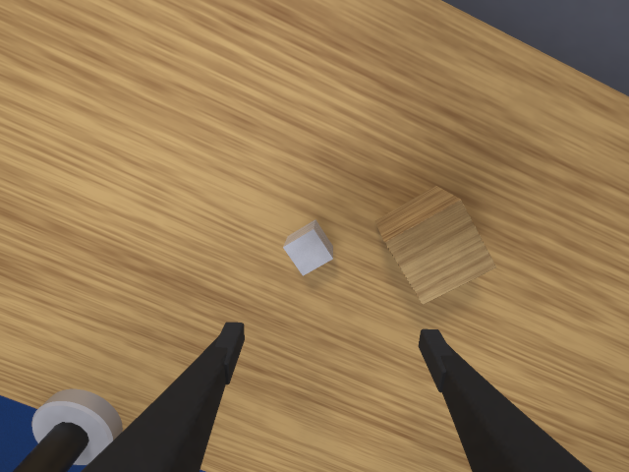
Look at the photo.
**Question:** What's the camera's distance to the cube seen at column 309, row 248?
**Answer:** 26.7cm

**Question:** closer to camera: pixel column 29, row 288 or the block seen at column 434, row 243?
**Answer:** the block seen at column 434, row 243

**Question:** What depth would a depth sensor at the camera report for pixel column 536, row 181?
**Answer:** 27.0cm

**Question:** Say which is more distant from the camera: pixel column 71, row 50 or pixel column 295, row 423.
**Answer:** pixel column 295, row 423

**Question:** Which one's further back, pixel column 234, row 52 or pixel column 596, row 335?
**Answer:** pixel column 596, row 335

